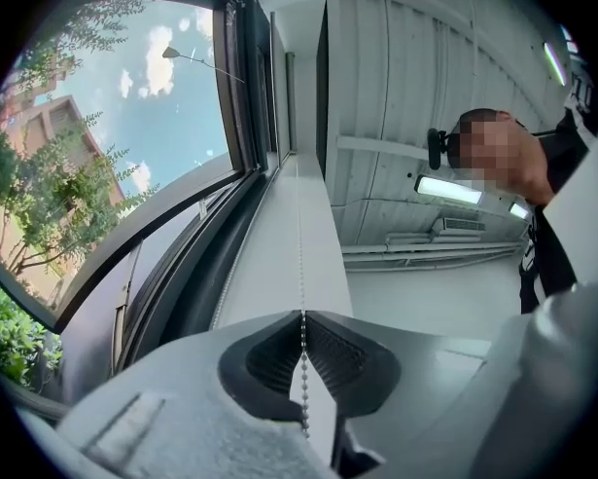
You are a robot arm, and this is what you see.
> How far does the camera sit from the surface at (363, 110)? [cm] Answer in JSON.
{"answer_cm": 103.9}
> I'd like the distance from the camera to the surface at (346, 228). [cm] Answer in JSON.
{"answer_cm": 199.0}
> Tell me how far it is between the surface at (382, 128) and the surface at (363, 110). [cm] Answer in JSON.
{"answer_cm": 26.0}
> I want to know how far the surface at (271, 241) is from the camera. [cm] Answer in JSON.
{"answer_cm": 34.1}
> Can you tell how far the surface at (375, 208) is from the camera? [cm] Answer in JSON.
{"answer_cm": 174.5}
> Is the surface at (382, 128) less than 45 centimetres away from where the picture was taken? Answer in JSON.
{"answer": false}
